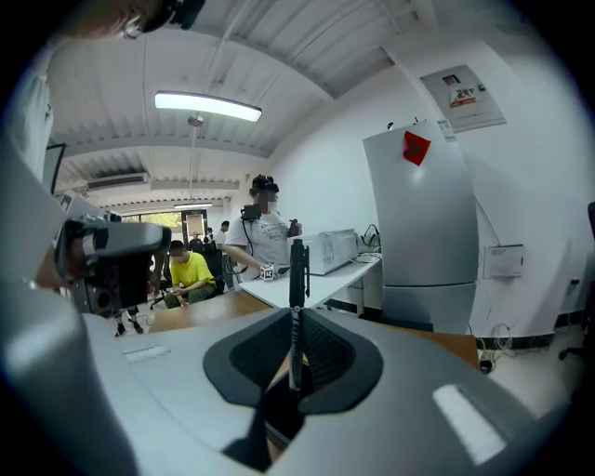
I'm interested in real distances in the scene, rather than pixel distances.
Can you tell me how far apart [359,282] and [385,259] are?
0.733 metres

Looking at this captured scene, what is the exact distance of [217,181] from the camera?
350.2 cm

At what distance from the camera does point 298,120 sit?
1.885 metres

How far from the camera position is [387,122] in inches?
40.00

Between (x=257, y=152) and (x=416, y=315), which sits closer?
(x=416, y=315)

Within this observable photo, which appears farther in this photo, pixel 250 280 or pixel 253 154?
pixel 253 154

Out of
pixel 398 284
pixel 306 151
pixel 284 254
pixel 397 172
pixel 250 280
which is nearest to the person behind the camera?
pixel 397 172

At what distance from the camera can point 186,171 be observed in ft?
8.539

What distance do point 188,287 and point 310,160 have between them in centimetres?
227.5

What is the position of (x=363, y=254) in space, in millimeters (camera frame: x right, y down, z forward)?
(588, 151, 1189)

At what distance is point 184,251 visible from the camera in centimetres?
139.5

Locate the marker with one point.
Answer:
(297, 278)

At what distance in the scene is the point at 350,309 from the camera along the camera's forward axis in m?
1.437

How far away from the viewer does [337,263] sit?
872 millimetres

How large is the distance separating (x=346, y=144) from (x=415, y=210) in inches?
50.00

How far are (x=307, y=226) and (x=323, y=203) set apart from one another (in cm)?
43.7

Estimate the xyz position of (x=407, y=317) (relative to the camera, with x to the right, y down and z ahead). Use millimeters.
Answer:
(633, 464, 626)

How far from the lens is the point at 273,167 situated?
2527 mm
